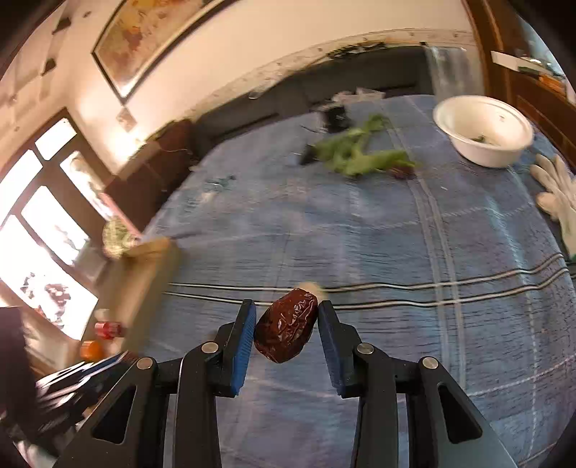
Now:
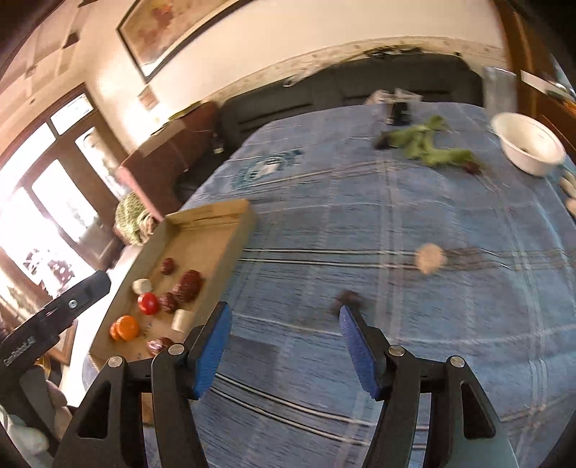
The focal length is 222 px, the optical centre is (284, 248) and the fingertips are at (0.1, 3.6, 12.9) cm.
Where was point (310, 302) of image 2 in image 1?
[198, 335]
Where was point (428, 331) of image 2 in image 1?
[286, 377]
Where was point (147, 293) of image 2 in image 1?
[107, 322]
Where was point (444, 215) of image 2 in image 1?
[340, 243]
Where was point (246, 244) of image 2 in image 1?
[170, 279]
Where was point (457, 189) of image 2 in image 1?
[374, 204]
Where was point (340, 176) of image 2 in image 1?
[255, 203]
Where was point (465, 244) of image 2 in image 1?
[359, 278]
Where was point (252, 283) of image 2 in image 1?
[166, 315]
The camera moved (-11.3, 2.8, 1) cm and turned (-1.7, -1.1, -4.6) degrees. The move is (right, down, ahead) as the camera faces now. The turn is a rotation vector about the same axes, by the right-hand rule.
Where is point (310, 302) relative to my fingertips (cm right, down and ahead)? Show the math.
Match in image 1: (198, 335)
Lens distortion: too large to triangulate
Depth: about 19.9 cm
Right of the camera = (x - centre x) * depth / focal length = (310 - 284) * 19.9 / 222 = 2.3 cm
Down from the camera = (y - centre y) * depth / focal length = (302 - 248) * 19.9 / 222 = 4.8 cm
From the fingertips = (right, down, depth) - fingertips = (2.3, 4.8, 19.9) - (0.1, 3.6, 12.9) = (2.2, 1.2, 7.0) cm
Is that point where the fingertips would close? no
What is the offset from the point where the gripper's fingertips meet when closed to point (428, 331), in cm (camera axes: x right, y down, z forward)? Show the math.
Match in image 1: (286, 377)
Lens distortion: too large to triangulate
Depth: about 13.7 cm
Right of the camera: about 11.2 cm
Down from the camera: about 6.4 cm
From the fingertips = (right, down, depth) - fingertips = (11.2, 6.4, 13.7) - (0.1, 3.6, 12.9) = (11.1, 2.8, 0.8) cm
Is that point where the fingertips would close? no
